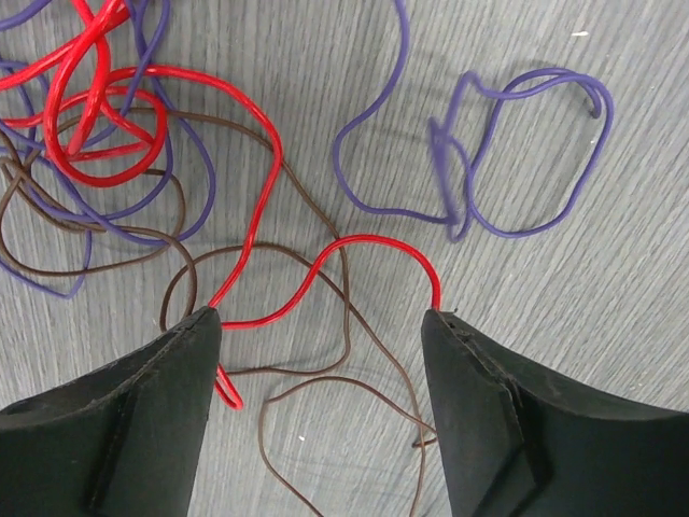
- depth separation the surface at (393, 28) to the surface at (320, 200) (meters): 0.03
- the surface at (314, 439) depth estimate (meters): 0.23
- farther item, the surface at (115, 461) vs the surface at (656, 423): surface at (115, 461)
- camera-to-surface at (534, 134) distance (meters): 0.15
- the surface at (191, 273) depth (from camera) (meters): 0.17
